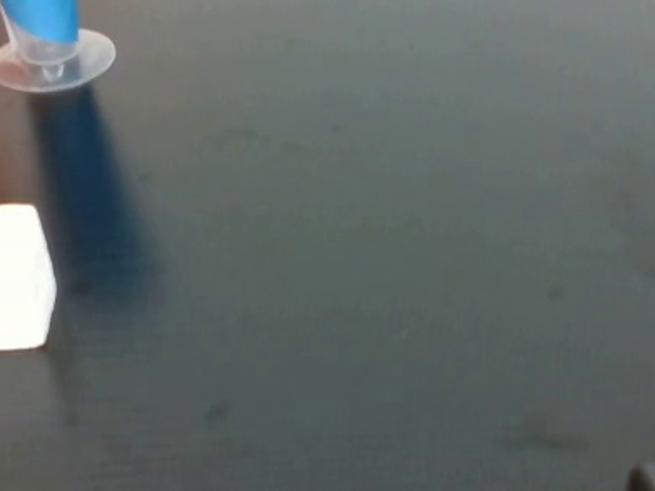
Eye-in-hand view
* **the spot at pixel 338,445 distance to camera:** 25.7 centimeters
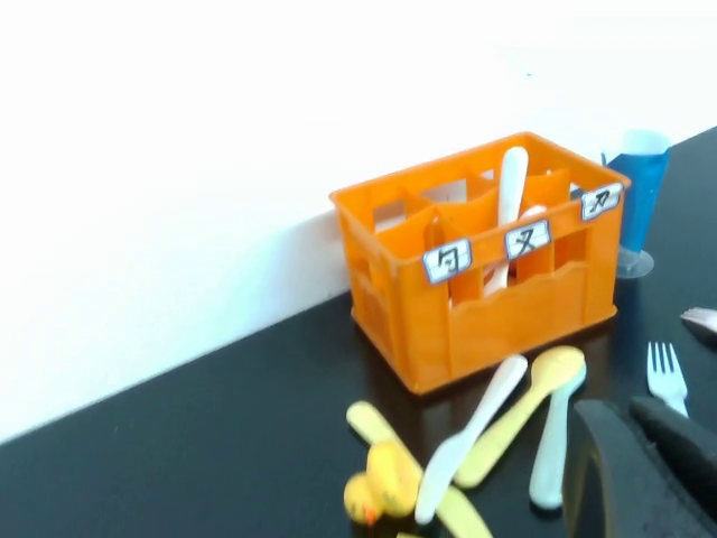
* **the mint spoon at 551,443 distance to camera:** 47.8 centimeters
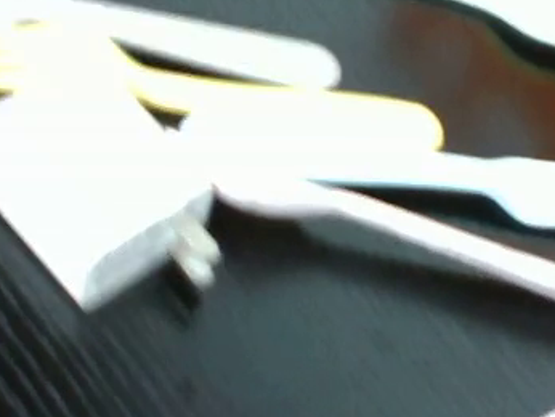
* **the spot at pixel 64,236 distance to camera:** 26.1 centimeters
